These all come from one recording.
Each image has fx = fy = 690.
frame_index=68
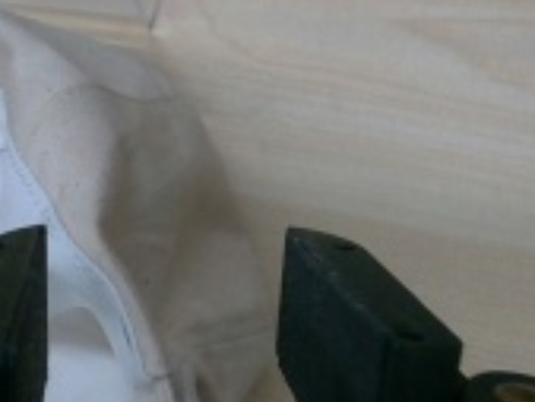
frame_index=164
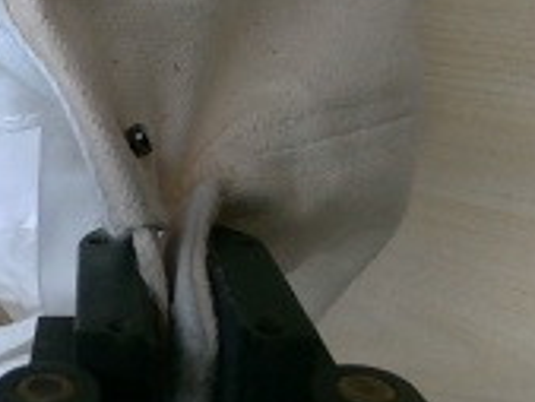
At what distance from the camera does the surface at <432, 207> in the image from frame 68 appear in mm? 241 millimetres
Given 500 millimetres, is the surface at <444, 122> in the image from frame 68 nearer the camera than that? yes
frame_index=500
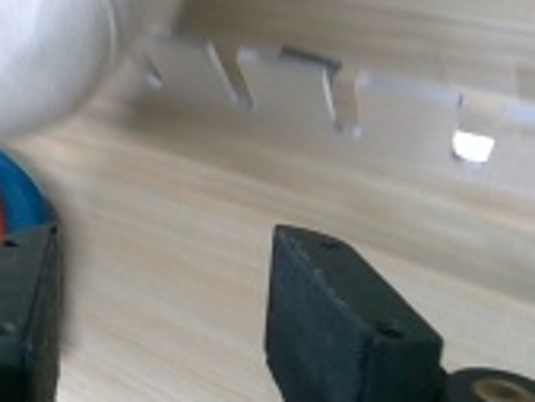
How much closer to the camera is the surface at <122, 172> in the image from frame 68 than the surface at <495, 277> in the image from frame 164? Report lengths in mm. 69 millimetres
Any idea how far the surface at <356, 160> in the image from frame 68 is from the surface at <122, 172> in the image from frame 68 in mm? 111 millimetres
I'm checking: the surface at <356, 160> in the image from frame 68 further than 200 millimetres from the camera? yes
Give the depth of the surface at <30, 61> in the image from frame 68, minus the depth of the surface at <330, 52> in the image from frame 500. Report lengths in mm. -125 millimetres
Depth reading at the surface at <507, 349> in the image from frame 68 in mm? 230 millimetres
